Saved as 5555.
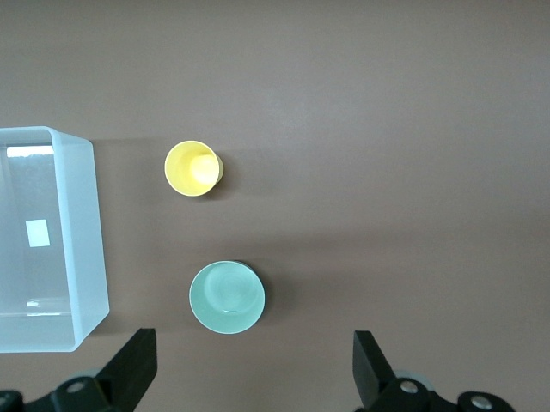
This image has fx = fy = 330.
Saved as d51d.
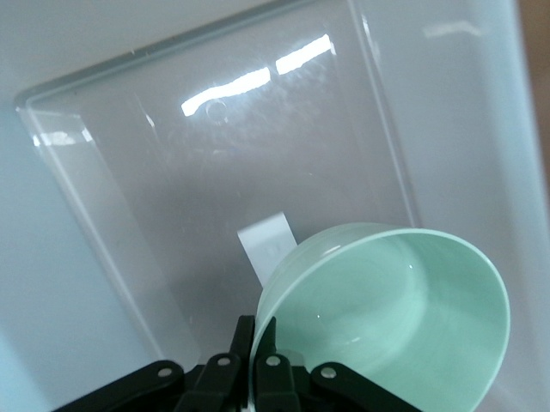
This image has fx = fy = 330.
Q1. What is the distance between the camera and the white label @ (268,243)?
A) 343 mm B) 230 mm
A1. B

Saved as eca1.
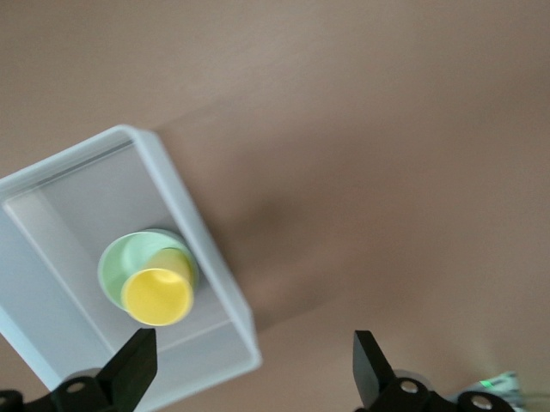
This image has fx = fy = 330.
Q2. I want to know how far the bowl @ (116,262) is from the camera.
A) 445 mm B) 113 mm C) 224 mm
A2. A

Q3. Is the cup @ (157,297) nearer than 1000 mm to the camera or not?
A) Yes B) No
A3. A

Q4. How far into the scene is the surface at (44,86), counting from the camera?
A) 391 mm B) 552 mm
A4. A

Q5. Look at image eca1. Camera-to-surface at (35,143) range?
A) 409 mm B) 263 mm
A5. A

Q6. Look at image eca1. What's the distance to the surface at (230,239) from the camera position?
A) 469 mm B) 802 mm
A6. A

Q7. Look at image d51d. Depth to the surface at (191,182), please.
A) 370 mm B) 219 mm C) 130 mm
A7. B

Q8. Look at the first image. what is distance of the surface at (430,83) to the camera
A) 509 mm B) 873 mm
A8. A

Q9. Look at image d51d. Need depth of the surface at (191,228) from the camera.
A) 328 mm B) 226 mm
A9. B

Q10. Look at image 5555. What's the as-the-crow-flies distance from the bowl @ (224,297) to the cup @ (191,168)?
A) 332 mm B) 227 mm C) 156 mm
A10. B

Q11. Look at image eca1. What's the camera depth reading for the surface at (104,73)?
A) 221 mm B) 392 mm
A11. B

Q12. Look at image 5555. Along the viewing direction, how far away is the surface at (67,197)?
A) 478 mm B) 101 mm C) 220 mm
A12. A

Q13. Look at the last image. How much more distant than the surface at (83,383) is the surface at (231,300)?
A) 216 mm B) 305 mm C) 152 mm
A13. B

